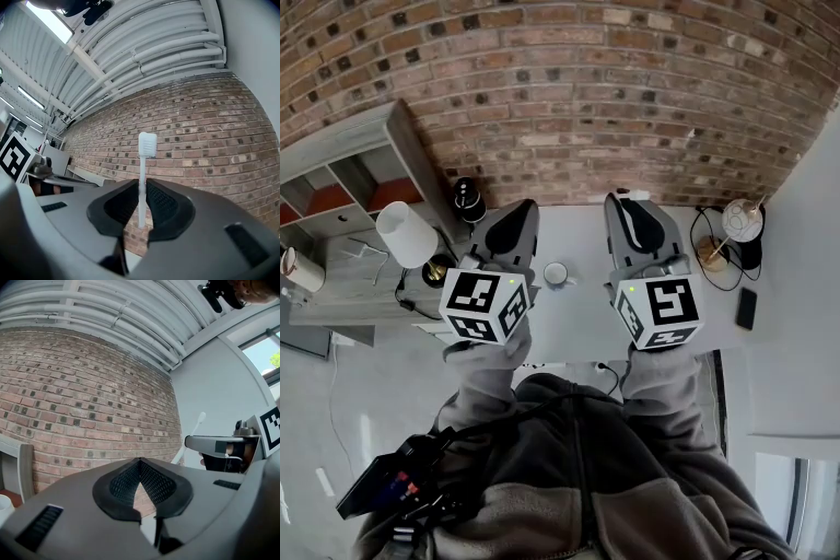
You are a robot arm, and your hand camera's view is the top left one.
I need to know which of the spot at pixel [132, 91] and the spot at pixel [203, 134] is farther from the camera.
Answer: the spot at pixel [132, 91]
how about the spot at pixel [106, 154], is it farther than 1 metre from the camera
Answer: no
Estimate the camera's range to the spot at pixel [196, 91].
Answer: 0.639 metres
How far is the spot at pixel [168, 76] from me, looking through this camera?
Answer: 0.877 metres
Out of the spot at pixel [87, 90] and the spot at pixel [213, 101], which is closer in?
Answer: the spot at pixel [213, 101]
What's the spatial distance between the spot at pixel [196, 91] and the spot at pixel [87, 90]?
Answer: 1.537 metres
